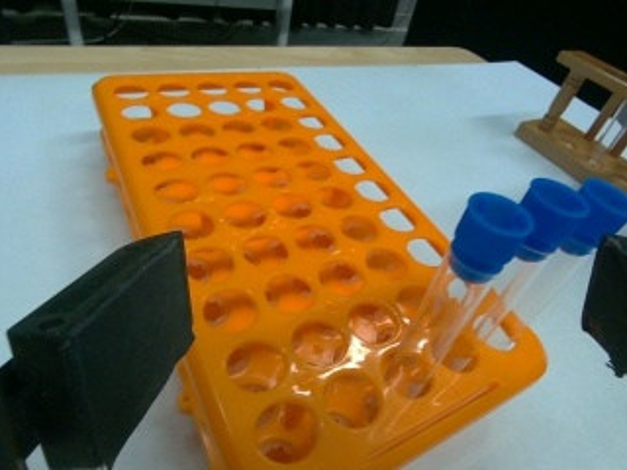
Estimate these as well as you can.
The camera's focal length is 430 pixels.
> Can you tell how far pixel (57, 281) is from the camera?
203 millimetres
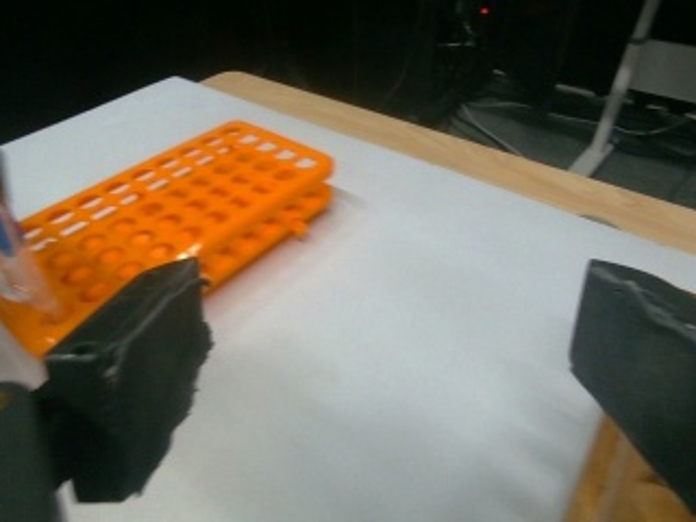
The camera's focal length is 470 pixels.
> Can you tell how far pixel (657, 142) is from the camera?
1696 millimetres
